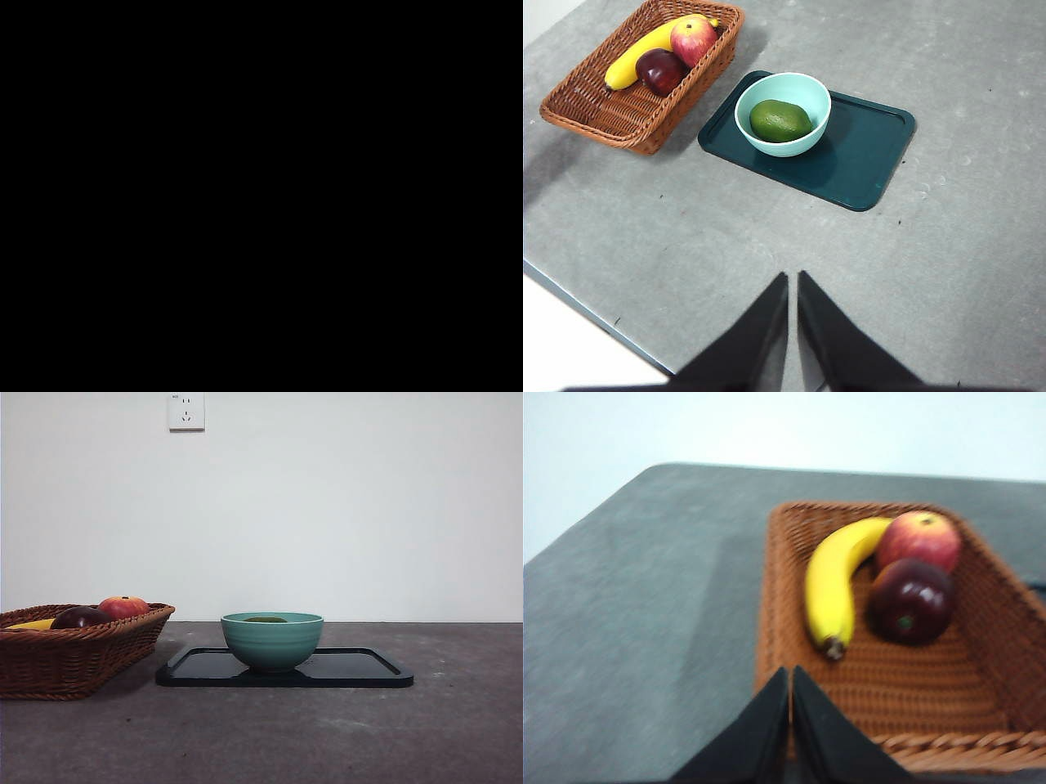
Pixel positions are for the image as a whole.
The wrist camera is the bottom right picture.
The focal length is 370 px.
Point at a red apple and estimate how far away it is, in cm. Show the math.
Location: (919, 538)
Edge pixels: (880, 539), (961, 543)
Span in pixels = sqrt((961 - 880)**2 + (543 - 539)**2) = 81 px
Real span ~ 6.9 cm
Distance from the camera = focal length * real span / span in pixels = 370 * 6.9 / 81 = 31.5 cm
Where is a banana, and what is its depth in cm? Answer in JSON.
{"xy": [833, 579], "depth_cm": 29.1}
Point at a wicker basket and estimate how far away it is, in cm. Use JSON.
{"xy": [981, 637], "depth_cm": 28.3}
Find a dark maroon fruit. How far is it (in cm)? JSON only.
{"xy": [911, 600], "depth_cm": 26.7}
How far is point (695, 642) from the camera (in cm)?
29.5
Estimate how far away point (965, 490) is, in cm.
63.4
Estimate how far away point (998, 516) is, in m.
0.548
